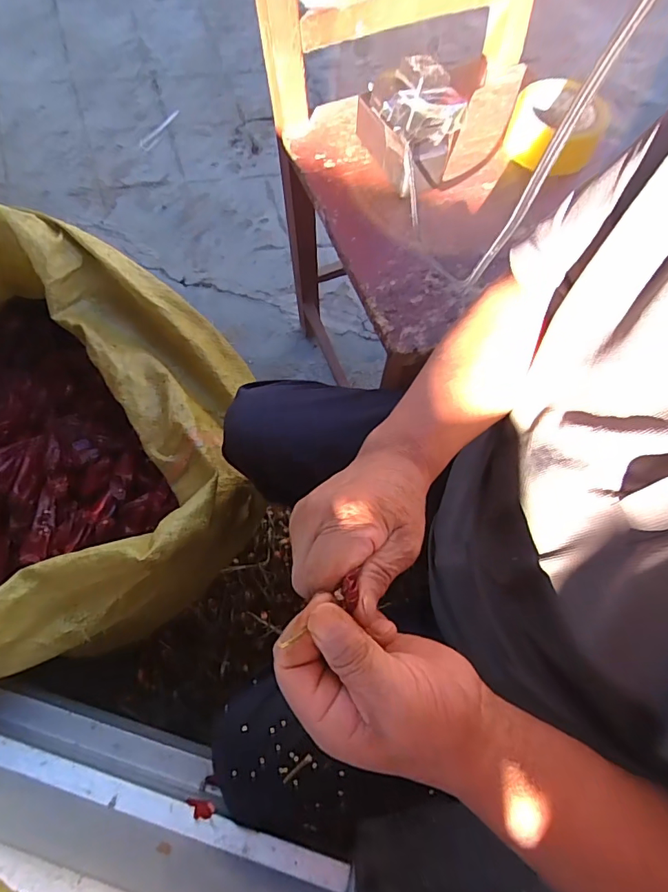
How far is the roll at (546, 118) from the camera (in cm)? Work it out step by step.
Opposite edges: (570, 79), (531, 172)
True size ≈ 12.4 cm
Size in pixels = √((570 - 531)² + (172 - 79)²) = 101 px
Focal length ≈ 470 px
Depth = focal length × true size / size in pixels = 470 × 12.4 / 101 = 57.7 cm
